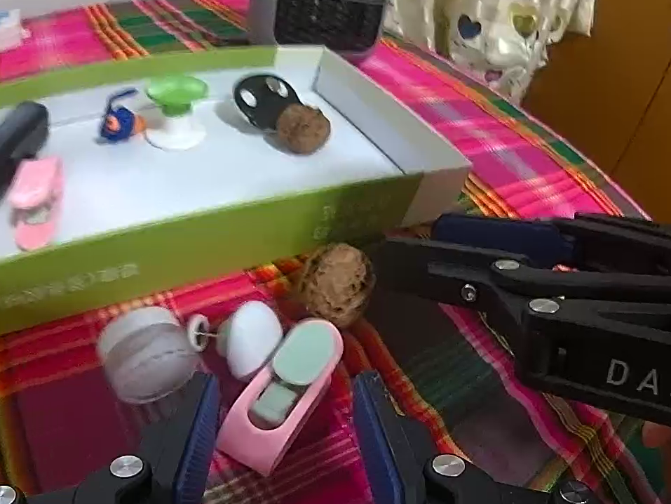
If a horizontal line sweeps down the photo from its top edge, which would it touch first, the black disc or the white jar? the black disc
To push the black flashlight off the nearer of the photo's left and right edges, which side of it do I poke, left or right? right
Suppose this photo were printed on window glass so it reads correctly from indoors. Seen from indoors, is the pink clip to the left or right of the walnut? left
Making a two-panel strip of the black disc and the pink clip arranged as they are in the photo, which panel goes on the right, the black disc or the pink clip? the black disc
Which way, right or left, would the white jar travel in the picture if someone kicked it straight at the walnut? right
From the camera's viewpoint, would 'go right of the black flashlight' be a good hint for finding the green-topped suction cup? yes
